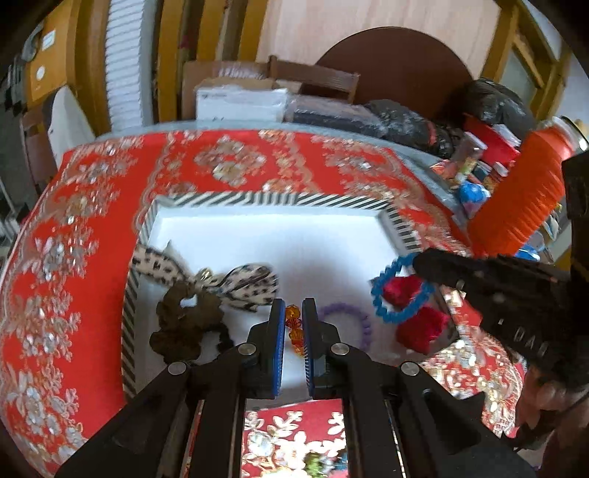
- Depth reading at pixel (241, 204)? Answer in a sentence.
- The camera sees pixel (241, 204) at a depth of 10.6 in.
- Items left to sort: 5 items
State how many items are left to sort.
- There are 5 items left to sort.
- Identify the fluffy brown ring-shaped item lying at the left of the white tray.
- A brown scrunchie
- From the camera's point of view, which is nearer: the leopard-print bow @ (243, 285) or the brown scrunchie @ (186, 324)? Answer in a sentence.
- Comparing the leopard-print bow @ (243, 285) and the brown scrunchie @ (186, 324), the smaller distance from the camera belongs to the brown scrunchie.
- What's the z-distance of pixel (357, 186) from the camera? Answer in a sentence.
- The depth of pixel (357, 186) is 15.5 in.
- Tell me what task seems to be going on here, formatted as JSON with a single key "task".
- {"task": "sorting or placing hair accessories in a tray with a gripper"}
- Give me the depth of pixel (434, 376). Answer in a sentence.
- Pixel (434, 376) sits 7.6 in from the camera.
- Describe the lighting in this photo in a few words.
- Bright indoor daylight
